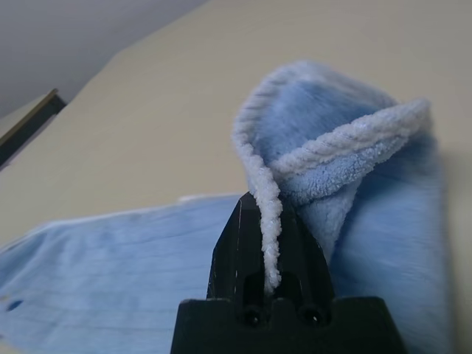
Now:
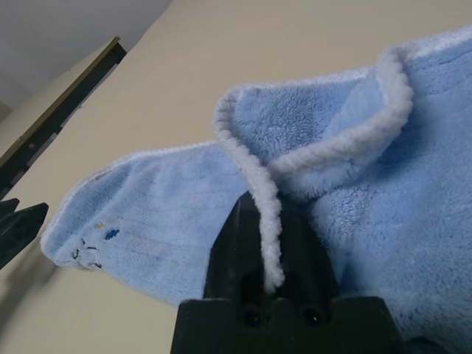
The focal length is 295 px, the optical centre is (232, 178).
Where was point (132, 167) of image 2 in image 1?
[47, 235]
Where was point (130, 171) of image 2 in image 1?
[44, 240]
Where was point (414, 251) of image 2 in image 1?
hidden
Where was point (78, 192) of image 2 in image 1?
out of view
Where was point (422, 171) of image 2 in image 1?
hidden
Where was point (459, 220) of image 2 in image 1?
hidden
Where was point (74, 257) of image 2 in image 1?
out of view
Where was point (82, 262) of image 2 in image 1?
out of view
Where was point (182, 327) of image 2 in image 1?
on the gripper
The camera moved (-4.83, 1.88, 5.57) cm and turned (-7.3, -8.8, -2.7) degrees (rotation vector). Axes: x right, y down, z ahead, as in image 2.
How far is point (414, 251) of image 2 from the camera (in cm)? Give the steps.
In image 1: hidden, so can't triangulate
Estimated depth ≈ 9.6 cm
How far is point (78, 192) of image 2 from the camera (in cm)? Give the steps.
In image 1: out of view, so can't triangulate
Estimated depth ≈ 23.5 cm
